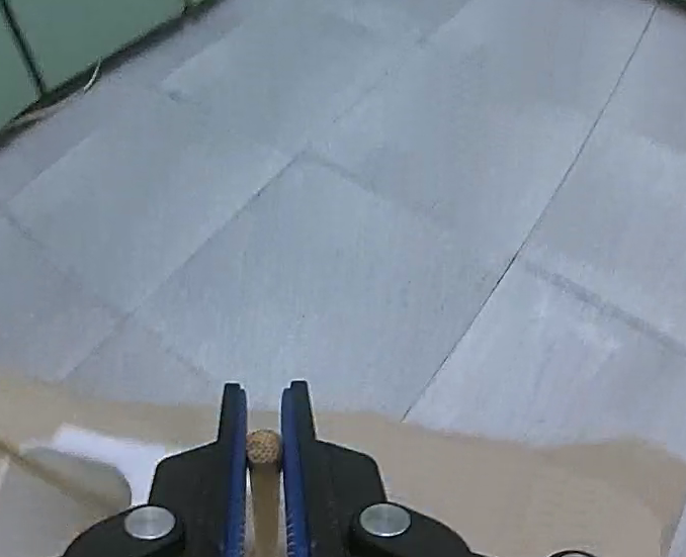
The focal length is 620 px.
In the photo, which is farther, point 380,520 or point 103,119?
point 103,119

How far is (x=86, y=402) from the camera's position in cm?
41.0

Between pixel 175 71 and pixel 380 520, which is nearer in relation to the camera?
pixel 380 520

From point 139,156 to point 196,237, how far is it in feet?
0.977

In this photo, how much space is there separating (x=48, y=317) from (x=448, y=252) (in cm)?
75.1

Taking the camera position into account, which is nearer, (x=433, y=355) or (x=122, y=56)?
(x=433, y=355)

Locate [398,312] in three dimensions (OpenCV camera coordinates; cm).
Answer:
(9.3, 5.8, 104.8)

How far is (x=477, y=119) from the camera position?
132.3cm

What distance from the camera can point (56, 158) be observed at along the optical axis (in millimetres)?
1339

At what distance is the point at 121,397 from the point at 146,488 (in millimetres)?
780

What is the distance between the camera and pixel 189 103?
1419mm

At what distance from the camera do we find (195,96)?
143.6cm

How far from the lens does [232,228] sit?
1174 millimetres

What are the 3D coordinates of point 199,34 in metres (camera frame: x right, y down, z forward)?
(-0.388, -0.679, 1.606)

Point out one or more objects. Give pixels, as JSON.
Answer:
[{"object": "wooden chopstick", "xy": [263, 487]}]

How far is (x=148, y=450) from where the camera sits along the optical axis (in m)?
0.266

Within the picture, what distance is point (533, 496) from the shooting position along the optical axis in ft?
1.183

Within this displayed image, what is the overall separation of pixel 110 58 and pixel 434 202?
1.018m
